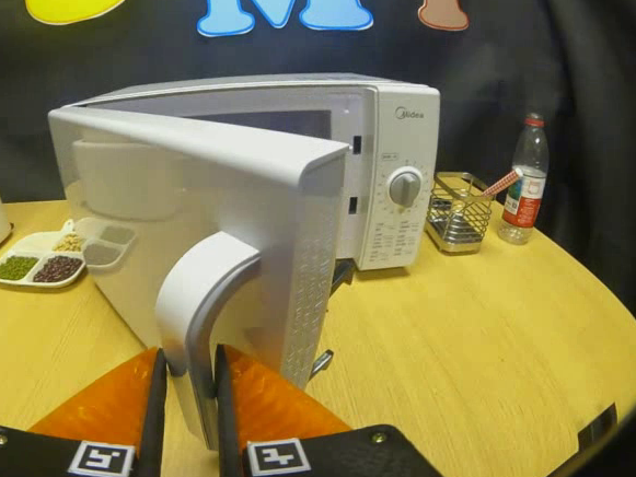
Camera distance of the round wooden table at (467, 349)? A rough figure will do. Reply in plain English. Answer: Roughly 315 mm.
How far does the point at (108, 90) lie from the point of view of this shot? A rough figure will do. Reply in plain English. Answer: About 566 mm.
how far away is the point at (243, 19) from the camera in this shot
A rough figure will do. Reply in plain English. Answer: Looks like 553 mm.
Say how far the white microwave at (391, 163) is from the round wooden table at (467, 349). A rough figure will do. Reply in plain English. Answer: Just about 222 mm.
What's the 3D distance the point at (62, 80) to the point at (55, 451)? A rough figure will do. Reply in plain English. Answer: About 777 mm.
